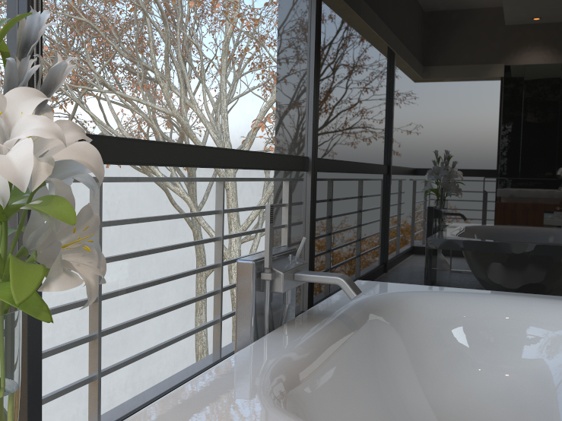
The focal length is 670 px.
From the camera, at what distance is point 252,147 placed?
469cm

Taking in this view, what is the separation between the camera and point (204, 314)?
1737 centimetres

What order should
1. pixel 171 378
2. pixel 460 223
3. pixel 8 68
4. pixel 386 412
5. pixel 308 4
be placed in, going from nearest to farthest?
pixel 8 68 → pixel 386 412 → pixel 460 223 → pixel 171 378 → pixel 308 4

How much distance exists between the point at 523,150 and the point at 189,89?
10366mm

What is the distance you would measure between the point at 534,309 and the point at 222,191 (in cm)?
337

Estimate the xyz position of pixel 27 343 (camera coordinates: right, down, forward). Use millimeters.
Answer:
(-694, 364, 1826)

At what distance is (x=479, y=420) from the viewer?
251 cm

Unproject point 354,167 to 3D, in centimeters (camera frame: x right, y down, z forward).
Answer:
(46, -27, 421)

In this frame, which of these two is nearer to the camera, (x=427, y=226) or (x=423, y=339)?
(x=423, y=339)

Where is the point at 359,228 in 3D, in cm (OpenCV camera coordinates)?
(49, 11, 422)

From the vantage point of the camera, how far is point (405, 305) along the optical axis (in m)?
2.67

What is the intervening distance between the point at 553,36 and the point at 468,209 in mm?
1064

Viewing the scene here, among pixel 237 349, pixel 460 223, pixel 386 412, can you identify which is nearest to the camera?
pixel 237 349

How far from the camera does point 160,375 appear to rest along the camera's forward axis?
3.39 metres

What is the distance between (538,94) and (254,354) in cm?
279

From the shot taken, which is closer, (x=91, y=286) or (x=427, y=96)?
(x=91, y=286)

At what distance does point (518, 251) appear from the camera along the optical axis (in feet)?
12.8

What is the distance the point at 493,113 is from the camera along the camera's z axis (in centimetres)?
393

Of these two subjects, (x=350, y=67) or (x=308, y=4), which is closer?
(x=350, y=67)

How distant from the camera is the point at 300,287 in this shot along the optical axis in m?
7.28

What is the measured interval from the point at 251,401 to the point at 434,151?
2939mm

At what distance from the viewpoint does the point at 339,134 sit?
4.24m

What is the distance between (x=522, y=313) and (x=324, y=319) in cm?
92
